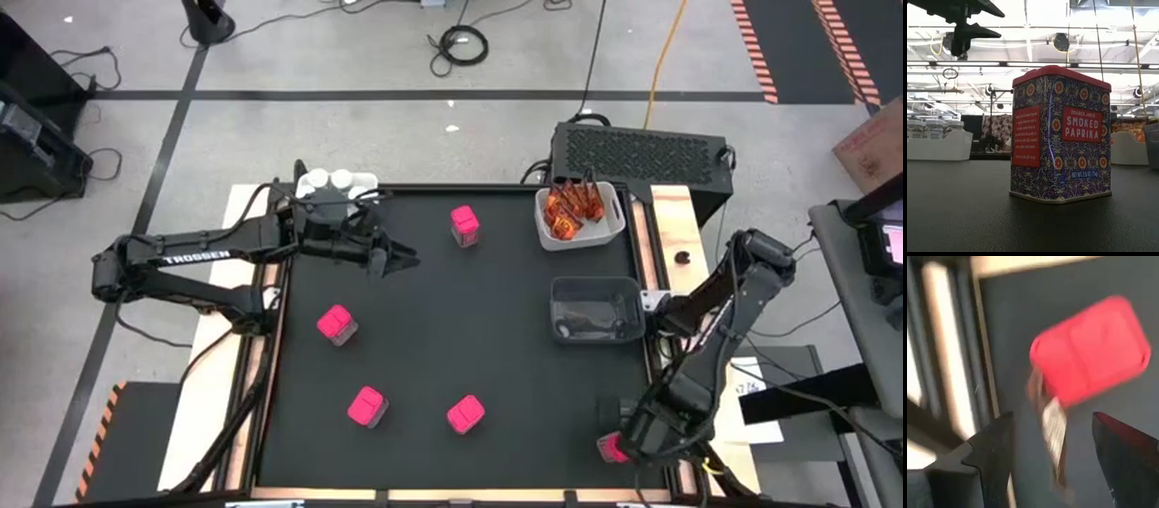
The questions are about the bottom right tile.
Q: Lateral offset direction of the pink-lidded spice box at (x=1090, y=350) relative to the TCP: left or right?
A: right
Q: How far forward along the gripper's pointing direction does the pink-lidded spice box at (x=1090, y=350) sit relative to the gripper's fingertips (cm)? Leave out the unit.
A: 4.1
